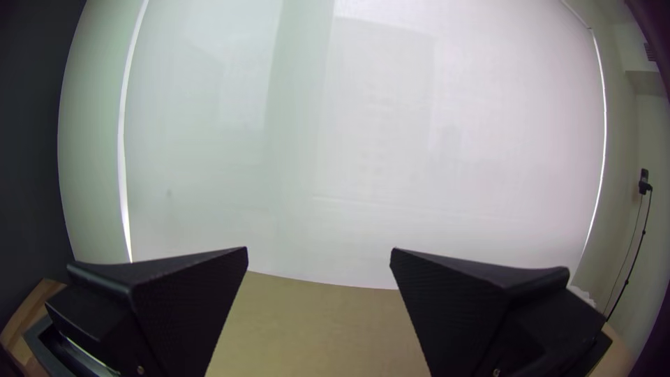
- viewer distance to the spot at <460, 174>: 528 millimetres
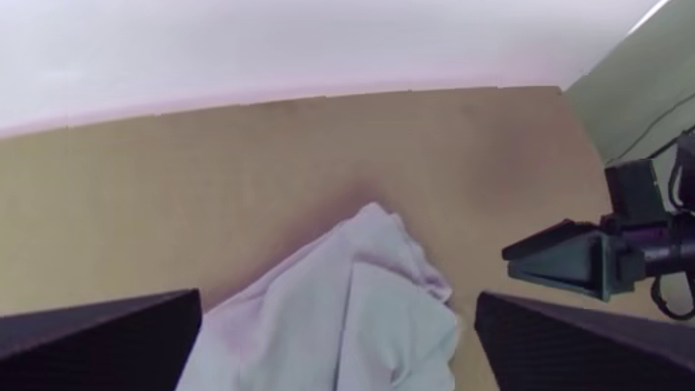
- viewer distance to the spot at <74, 160>: 364 millimetres
